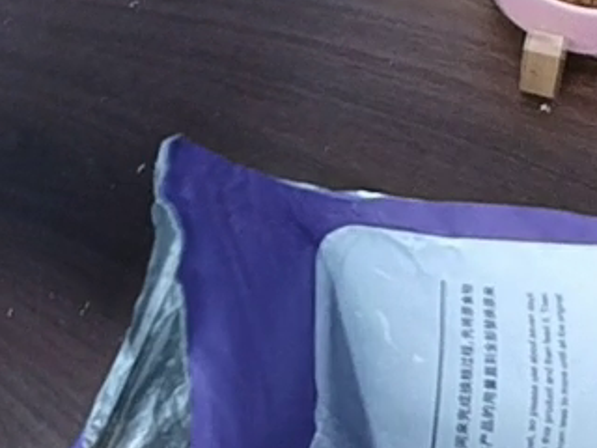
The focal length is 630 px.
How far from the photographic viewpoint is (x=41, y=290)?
37.4 centimetres

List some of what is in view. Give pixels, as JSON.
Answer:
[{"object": "bag", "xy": [504, 420]}]

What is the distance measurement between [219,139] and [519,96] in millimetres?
185

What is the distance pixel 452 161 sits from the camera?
348mm

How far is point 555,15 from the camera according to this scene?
0.317 metres

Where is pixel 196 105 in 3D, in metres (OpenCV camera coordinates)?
(-0.065, -0.077, 0.403)

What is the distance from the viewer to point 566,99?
0.348 metres

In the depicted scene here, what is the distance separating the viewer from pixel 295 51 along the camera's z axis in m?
0.403

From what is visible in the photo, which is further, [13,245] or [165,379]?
[13,245]

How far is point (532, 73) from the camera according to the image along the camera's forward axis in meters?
0.332

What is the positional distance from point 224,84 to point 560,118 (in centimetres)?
21.1

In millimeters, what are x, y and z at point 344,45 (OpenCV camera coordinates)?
(31, -114, 397)

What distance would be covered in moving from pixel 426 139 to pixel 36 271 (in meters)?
0.254

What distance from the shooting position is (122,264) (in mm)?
368

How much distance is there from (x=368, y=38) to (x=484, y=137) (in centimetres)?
10.2

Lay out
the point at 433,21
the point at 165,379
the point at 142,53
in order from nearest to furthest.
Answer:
the point at 165,379, the point at 433,21, the point at 142,53

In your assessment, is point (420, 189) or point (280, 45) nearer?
point (420, 189)

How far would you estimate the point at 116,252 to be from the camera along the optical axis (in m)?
0.373
